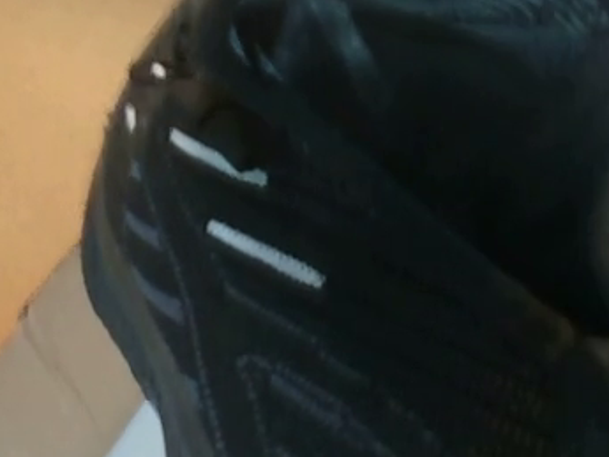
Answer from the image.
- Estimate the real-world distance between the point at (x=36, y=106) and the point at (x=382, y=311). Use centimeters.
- Around 32.9 cm.
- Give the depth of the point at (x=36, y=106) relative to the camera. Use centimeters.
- Around 46.1 cm.
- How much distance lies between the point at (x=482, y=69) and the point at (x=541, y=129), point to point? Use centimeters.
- Around 1.7 cm.
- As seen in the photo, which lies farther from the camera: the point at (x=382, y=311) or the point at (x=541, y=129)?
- The point at (x=541, y=129).
